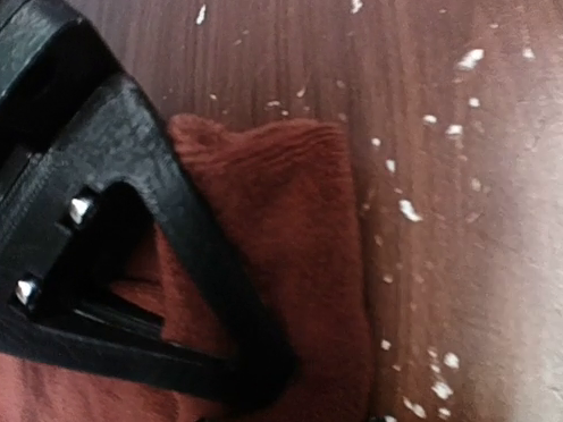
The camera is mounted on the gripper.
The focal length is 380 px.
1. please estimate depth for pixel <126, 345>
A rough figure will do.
approx. 3 in
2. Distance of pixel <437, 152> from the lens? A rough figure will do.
approx. 4 in
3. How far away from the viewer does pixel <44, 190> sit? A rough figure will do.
approx. 2 in
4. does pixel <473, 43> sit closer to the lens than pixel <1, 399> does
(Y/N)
Y
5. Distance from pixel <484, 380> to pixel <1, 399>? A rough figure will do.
approx. 9 in
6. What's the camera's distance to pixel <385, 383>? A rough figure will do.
approx. 4 in
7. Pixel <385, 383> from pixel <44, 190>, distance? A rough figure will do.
approx. 4 in
